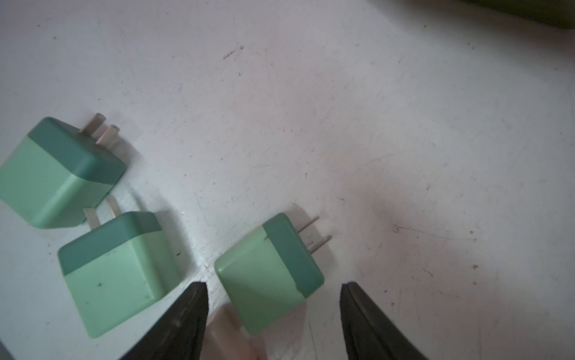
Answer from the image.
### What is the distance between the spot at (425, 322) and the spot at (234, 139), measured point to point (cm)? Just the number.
16.1

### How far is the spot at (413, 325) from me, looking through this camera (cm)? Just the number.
12.3

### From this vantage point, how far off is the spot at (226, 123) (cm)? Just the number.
13.8

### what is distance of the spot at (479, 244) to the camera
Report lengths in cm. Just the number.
13.3

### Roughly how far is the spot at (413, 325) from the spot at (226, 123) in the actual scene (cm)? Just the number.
16.8

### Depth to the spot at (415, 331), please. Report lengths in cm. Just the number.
12.2

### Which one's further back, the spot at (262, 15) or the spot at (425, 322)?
spot at (262, 15)

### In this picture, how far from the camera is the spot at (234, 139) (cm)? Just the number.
13.6

